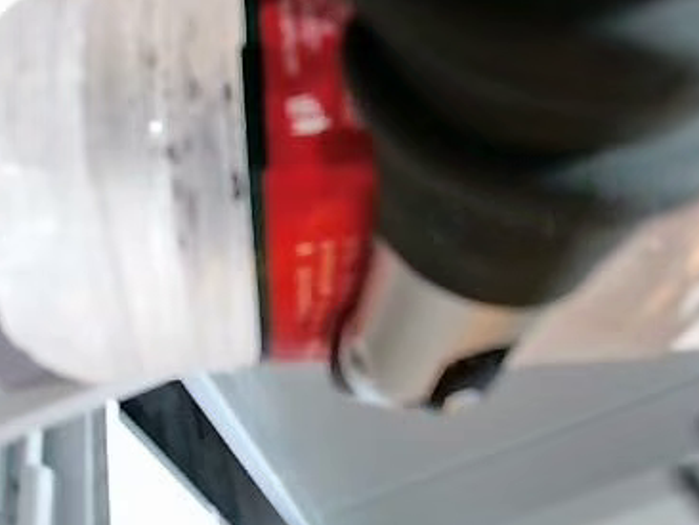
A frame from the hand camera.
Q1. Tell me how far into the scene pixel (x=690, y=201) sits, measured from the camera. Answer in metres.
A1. About 0.068 m

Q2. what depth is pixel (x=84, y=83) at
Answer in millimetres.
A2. About 76 mm

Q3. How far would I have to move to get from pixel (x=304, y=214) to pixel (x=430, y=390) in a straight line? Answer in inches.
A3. About 1.4 in

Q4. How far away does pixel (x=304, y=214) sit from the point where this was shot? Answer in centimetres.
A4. About 8.1 cm

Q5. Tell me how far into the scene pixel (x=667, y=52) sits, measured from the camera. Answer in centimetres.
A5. About 5.2 cm

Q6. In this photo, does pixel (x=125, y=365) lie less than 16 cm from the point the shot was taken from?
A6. Yes

